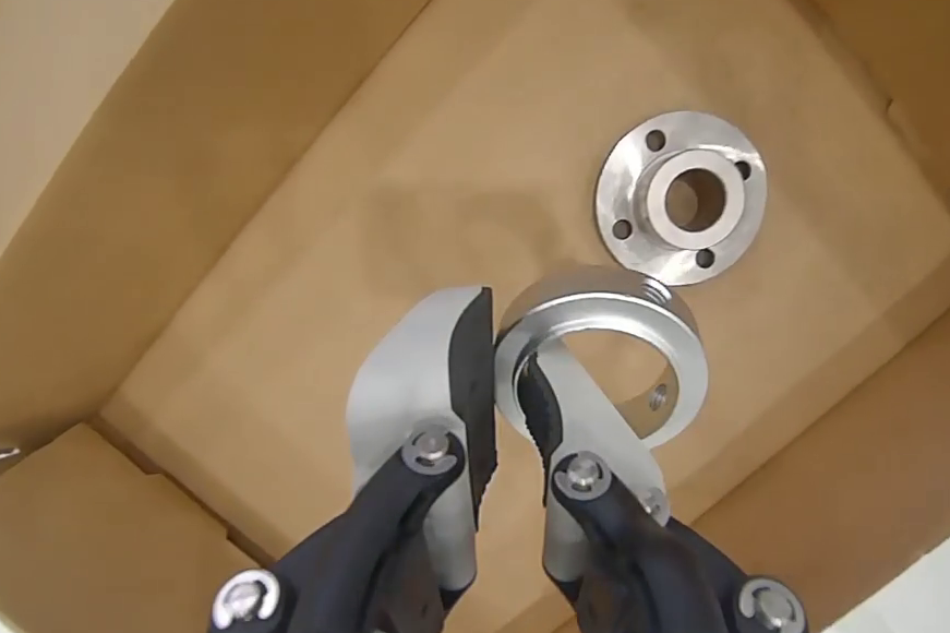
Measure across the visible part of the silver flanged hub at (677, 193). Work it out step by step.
Physical size ≈ 5.5 cm
Edges: (605, 163), (758, 228)
Size in pixels = √((758 − 605)² + (228 − 163)²) = 166 px
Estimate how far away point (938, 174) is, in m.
0.17
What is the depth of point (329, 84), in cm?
16.3
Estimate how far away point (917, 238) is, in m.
0.17
